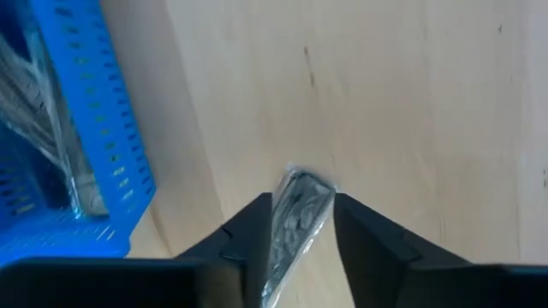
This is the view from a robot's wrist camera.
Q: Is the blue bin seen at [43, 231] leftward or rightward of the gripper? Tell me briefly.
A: left
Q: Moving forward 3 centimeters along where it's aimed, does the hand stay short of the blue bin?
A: yes
